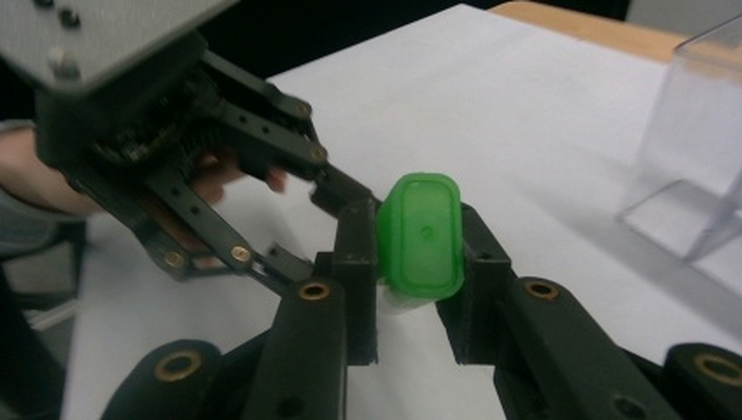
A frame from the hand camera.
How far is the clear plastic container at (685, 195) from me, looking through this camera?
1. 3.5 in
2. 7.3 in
2. 7.3 in
